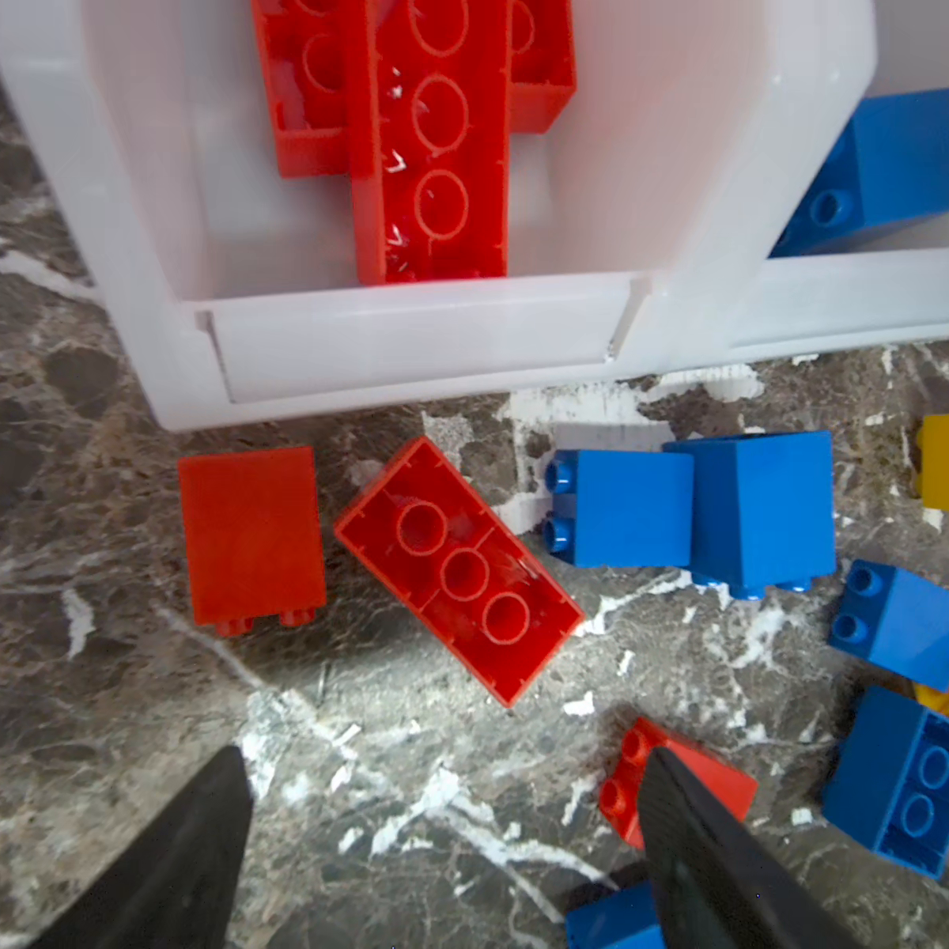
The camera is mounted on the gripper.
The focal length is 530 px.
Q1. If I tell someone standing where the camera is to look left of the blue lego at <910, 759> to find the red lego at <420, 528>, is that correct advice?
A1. yes

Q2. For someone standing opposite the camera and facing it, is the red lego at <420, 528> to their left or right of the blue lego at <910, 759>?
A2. right

